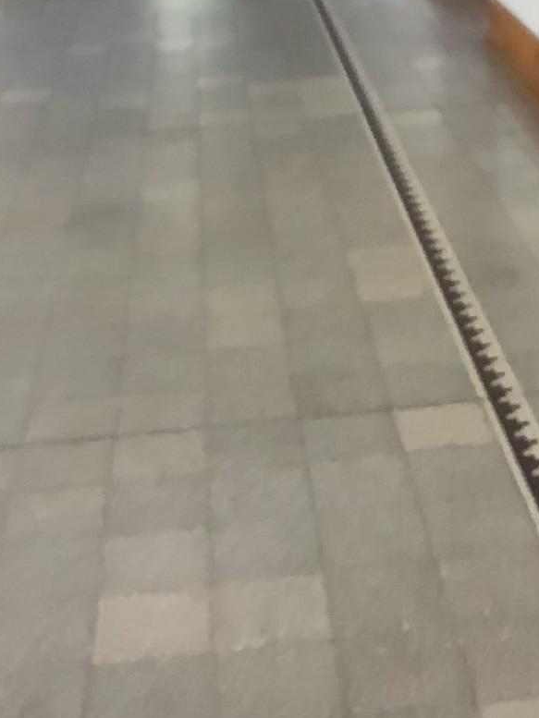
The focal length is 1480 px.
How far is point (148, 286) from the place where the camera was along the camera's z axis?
401cm

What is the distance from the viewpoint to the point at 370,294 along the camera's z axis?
3863 millimetres

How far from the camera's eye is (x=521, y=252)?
13.3 feet

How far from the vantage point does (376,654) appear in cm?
250

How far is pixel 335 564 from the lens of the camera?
9.02 ft

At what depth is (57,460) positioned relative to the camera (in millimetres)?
3176

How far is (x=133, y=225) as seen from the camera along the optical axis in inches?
176

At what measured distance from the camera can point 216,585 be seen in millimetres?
2719
